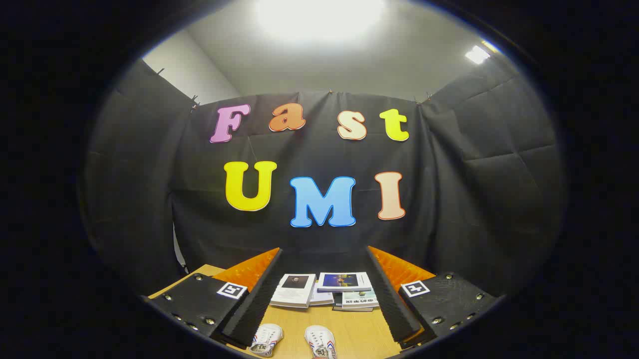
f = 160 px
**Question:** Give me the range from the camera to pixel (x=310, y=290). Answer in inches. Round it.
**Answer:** About 21 inches.

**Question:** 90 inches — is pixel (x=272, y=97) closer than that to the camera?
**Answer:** Yes.

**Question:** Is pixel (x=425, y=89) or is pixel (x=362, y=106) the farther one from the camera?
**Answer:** Pixel (x=425, y=89).

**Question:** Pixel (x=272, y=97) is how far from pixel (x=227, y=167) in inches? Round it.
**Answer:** About 27 inches.

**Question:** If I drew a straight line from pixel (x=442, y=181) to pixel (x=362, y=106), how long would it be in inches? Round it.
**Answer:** About 31 inches.

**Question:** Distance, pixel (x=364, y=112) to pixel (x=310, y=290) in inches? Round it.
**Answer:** About 48 inches.

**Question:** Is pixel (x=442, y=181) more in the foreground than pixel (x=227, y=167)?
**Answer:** Yes.

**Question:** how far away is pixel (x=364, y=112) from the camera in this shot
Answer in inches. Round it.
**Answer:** About 40 inches.

